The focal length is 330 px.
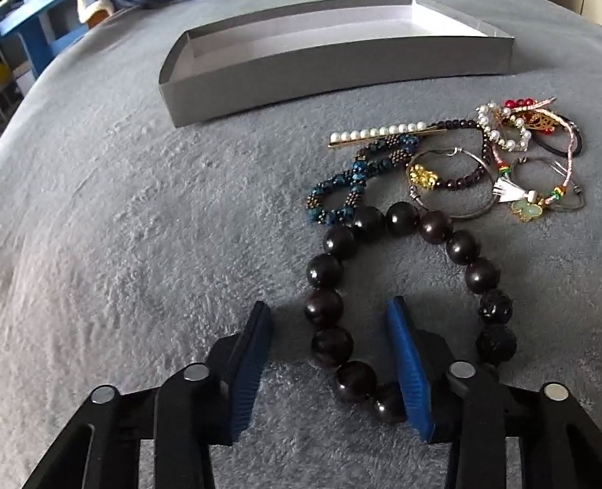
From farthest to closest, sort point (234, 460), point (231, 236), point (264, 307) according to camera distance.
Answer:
point (231, 236) > point (264, 307) > point (234, 460)

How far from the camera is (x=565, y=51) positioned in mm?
277

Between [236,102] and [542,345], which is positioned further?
[236,102]

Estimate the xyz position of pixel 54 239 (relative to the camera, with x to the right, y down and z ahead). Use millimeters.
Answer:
(-161, -1, 168)

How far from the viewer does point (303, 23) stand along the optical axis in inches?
12.69

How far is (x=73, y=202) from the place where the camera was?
187mm

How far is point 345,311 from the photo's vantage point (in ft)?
0.388

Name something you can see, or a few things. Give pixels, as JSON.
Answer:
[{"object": "dark bead bracelet", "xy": [482, 275]}]

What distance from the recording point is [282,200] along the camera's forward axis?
0.519 ft

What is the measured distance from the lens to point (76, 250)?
0.159m

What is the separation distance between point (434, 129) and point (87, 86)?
0.441 m

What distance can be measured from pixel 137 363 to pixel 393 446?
0.326 feet

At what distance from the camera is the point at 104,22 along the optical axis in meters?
0.565

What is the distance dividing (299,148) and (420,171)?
6.9cm

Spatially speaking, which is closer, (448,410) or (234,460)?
(448,410)

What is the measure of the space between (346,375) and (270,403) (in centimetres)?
2.8

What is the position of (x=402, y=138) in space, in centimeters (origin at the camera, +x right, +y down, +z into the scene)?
(5.5, -5.8, 16.8)

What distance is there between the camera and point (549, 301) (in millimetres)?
103
